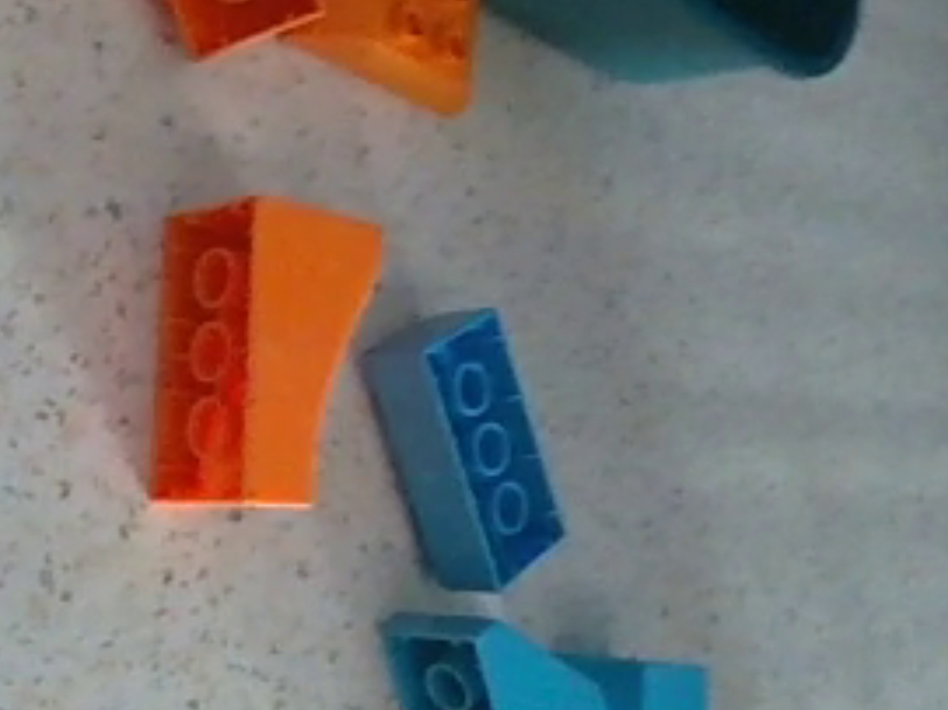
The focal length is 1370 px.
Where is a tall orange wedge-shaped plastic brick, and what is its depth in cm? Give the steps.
Location: (271, 278)
Opposite edges: (259, 506), (276, 202)
Apparent size = √((276 − 259)² + (506 − 202)²) = 304 px
Real size ≈ 6.3 cm
Distance = focal length × real size / apparent size = 1370 × 6.3 / 304 = 28.4 cm
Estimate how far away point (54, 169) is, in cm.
28.6
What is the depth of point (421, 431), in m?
0.331
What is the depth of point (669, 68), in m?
0.397
